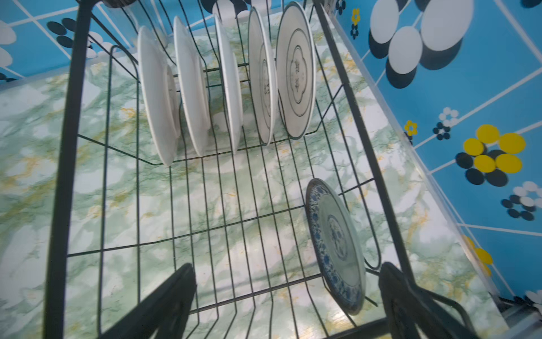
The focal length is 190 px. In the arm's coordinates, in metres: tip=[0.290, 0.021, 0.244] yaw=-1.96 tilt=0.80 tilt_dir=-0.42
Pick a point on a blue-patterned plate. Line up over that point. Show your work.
Blue-patterned plate: at (337, 244)
Going straight down, the gripper lands at: (277, 248)
Offset right in the image ≈ 0.073 m
Offset up in the image ≈ 0.010 m
Image right, in the arm's axes = (cos(yaw), sin(yaw)) = (cos(-1.96), sin(-1.96)) = (-0.379, -0.925)
Image up, in the arm's axes = (-sin(yaw), cos(yaw)) = (0.925, -0.379)
Move = offset right × image right + offset up × image up = 0.073 × (-0.379, -0.925) + 0.010 × (0.925, -0.379) = (-0.018, -0.071) m
New position = tip + move = (0.290, 0.021) + (-0.018, -0.071) = (0.272, -0.050) m
Length of the move = √((-0.018)² + (-0.071)²) = 0.073 m
Lined up already (within 0.02 m)? 0.073 ≥ 0.02, so no
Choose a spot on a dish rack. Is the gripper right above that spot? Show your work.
Dish rack: at (74, 118)
Going straight down, the gripper lands at: (277, 248)
Offset right in the image ≈ -0.221 m
Offset up in the image ≈ 0.125 m
Image right, in the arm's axes = (cos(yaw), sin(yaw)) = (cos(-1.96), sin(-1.96)) = (-0.379, -0.925)
Image up, in the arm's axes = (-sin(yaw), cos(yaw)) = (0.925, -0.379)
Move = offset right × image right + offset up × image up = -0.221 × (-0.379, -0.925) + 0.125 × (0.925, -0.379) = (0.199, 0.157) m
New position = tip + move = (0.290, 0.021) + (0.199, 0.157) = (0.489, 0.178) m
Length of the move = √(0.199² + 0.157²) = 0.253 m
Lined up (within 0.02 m)? 0.253 ≥ 0.02, so no
